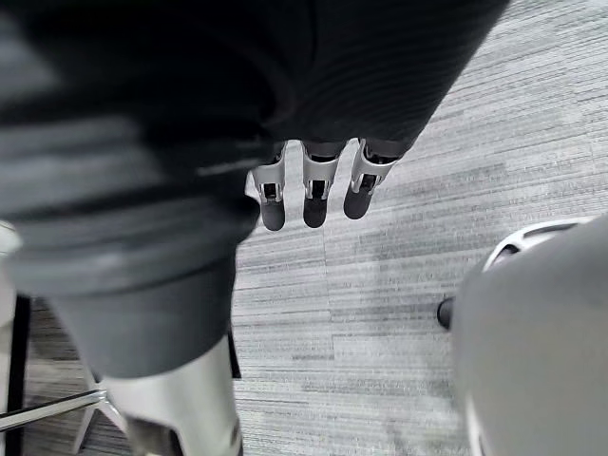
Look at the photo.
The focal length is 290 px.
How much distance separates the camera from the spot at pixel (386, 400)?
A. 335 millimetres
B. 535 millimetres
B.
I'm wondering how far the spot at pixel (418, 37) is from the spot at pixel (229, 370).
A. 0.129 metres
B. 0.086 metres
B.
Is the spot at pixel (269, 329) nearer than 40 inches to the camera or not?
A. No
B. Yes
B.
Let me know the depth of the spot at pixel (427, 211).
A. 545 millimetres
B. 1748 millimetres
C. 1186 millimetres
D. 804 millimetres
A.
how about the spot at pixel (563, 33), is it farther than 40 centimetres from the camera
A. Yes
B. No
A.
